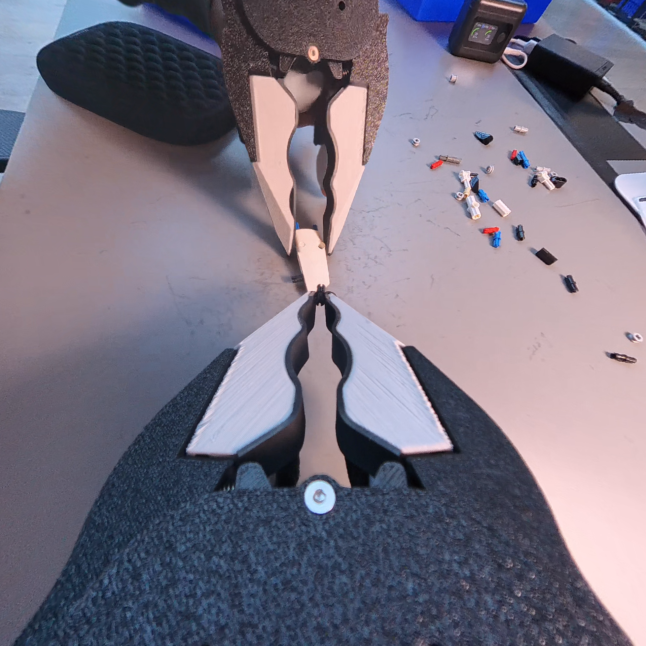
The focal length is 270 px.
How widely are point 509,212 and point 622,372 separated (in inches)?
6.51

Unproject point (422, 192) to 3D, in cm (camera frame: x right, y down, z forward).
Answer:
(9.7, -12.6, 26.3)

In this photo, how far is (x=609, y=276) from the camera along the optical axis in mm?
249

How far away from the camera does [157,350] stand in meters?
0.17

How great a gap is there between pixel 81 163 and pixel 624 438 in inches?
17.94

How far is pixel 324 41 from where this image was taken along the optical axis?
0.476 feet

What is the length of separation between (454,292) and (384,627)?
216 mm

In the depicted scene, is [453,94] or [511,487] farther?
[453,94]

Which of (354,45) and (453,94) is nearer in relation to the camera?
(354,45)

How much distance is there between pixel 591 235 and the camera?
0.27 meters

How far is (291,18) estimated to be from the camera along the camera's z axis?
5.40 inches

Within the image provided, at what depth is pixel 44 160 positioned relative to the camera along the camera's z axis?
0.22 meters

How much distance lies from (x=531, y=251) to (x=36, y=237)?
395mm

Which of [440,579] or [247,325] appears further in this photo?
[247,325]

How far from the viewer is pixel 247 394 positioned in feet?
0.26

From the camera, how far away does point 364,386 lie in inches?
3.19

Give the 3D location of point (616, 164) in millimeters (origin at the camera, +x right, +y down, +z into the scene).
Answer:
(360, -195, 333)
